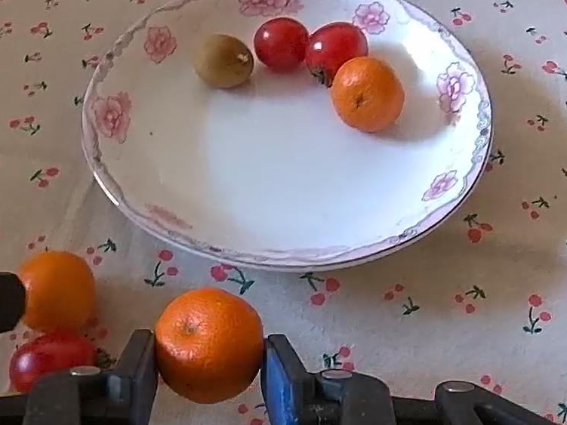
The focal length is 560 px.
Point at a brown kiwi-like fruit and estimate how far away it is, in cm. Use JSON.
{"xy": [224, 64], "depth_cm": 27.1}
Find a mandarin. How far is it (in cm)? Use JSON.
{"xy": [208, 333], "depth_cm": 13.5}
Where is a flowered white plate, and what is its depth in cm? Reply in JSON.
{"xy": [254, 177], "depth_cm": 25.4}
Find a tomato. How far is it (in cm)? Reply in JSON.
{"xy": [334, 44], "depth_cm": 26.1}
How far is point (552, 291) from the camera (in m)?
0.209
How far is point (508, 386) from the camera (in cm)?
19.2
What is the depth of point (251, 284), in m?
0.231
